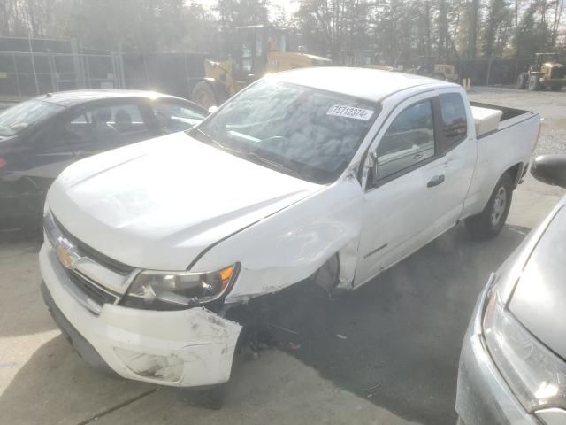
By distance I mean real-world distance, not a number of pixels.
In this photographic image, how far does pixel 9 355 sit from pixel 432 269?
11.6ft

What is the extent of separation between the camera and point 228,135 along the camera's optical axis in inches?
143

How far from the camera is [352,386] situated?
2877mm

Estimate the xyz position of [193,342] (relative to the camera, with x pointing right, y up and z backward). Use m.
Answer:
(-0.41, -0.59, -2.19)

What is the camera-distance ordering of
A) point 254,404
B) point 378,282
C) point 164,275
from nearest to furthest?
point 164,275 < point 254,404 < point 378,282

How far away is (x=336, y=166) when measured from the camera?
304cm

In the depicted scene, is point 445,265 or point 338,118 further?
point 445,265

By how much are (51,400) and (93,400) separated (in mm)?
225

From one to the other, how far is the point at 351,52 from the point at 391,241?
829 inches

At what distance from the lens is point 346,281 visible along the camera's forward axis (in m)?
3.07

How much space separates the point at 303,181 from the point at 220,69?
13.1m

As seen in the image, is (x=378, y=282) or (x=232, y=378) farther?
(x=378, y=282)

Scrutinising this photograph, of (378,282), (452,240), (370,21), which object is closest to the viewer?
(378,282)

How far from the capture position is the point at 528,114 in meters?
5.45

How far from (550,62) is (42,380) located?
36.0 m

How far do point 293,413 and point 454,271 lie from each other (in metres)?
2.56

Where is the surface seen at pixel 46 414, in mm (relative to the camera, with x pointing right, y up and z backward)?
(-1259, -1075, -2545)

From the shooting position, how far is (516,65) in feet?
120

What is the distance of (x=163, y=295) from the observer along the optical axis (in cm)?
220

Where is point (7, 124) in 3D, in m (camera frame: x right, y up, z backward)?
(-2.75, 0.88, -4.78)

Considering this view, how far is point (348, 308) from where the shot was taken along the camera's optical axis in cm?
376

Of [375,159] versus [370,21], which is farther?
[370,21]

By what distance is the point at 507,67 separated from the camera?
36.2 m
